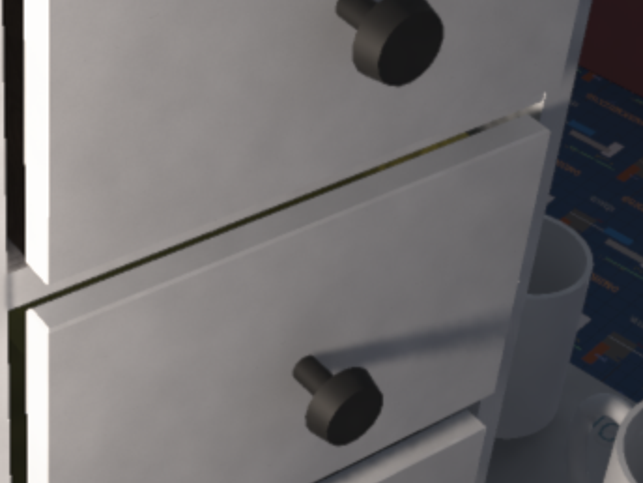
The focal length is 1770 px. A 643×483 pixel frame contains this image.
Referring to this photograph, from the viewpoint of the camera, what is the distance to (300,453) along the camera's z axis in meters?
0.63

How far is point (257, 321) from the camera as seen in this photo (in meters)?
0.57

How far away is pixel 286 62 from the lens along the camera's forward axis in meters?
0.51

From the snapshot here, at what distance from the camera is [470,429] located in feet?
2.29

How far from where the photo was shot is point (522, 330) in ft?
2.79

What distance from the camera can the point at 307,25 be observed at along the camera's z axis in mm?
502

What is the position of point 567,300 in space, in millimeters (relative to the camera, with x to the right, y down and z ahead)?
(117, 28, 847)

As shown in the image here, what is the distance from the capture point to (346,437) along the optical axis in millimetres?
585

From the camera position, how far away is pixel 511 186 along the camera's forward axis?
0.61 meters

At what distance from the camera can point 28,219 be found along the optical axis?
1.612 ft
